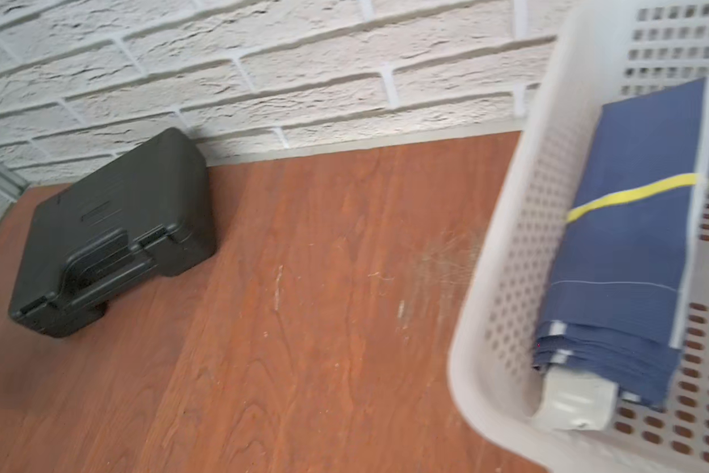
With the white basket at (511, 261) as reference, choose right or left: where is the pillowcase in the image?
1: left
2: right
2
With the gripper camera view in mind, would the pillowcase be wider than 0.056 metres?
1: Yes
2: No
1
